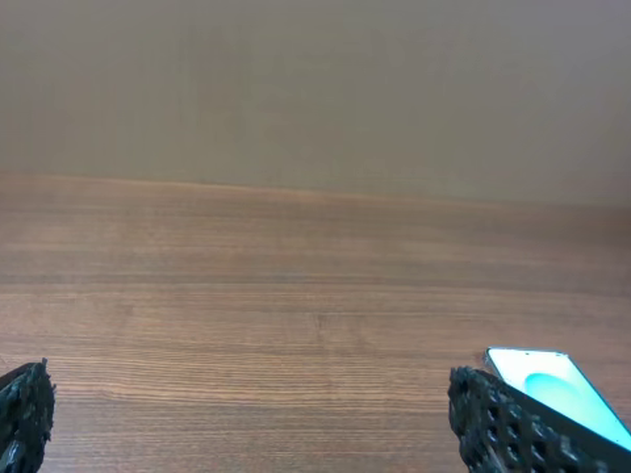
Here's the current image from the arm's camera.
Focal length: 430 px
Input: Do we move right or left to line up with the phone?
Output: Right.
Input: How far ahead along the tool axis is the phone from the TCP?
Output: Approximately 183 millimeters.
